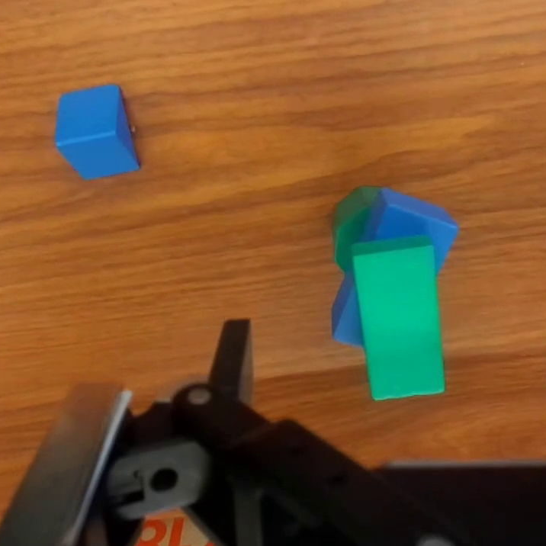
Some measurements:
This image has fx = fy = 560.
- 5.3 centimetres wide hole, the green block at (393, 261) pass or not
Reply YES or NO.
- YES
